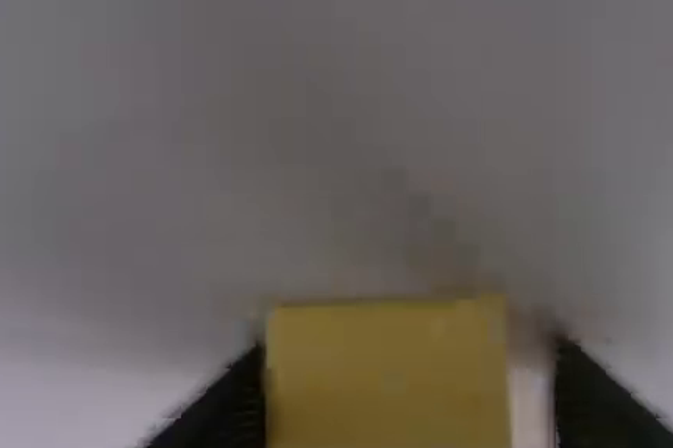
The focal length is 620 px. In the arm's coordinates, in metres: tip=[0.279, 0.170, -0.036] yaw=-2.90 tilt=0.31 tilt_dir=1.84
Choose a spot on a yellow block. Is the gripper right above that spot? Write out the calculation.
Yellow block: pixel (389, 387)
Going straight down, the gripper lands at: (412, 375)
Gap right in the image: about -0.002 m
Gap up in the image: about 0.012 m
Image right, in the arm's axes = (cos(yaw), sin(yaw)) = (cos(-2.90), sin(-2.90)) = (-0.971, -0.239)
Image up, in the arm's axes = (-sin(yaw), cos(yaw)) = (0.239, -0.971)
Move = gap right * image right + gap up * image up = -0.002 * (-0.971, -0.239) + 0.012 * (0.239, -0.971) = (0.005, -0.011) m
Target = tip + move = (0.279, 0.170) + (0.005, -0.011) = (0.284, 0.159) m
Length of the move = sqrt(0.005^2 + (-0.011)^2) = 0.012 m
Lined up (within 0.02 m)? 0.012 < 0.02, so yes
